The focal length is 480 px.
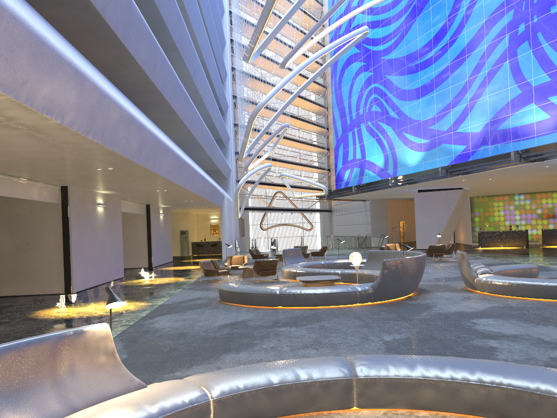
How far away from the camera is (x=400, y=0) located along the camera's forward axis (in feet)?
103

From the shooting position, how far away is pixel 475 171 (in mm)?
24321

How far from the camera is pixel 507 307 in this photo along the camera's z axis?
9687mm

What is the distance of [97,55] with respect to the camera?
1324 cm

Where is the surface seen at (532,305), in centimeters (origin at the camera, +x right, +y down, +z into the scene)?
(515, 162, 976)

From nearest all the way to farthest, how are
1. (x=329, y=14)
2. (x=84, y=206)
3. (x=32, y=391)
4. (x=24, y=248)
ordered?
1. (x=32, y=391)
2. (x=24, y=248)
3. (x=84, y=206)
4. (x=329, y=14)

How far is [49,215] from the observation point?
15.3 m

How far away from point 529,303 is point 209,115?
2419cm

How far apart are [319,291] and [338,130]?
105 feet

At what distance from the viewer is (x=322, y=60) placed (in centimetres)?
6007

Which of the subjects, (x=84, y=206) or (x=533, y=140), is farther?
(x=533, y=140)

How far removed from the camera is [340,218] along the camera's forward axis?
56626mm

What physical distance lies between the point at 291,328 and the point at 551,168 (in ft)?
66.3

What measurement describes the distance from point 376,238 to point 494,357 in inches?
1503

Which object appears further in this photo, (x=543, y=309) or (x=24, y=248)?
(x=24, y=248)

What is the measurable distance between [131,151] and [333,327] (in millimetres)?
5886

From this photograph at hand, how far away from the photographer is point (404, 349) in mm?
6726

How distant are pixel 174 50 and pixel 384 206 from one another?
3066 cm

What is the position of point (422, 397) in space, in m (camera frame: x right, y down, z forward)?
(1.30, 1.55, 4.37)

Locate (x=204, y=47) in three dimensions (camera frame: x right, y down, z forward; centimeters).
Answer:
(-387, -926, 2512)

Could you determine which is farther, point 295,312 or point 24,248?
point 24,248

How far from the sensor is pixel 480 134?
2493 centimetres

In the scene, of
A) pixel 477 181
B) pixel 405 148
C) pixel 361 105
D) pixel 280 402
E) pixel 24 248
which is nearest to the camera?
pixel 280 402
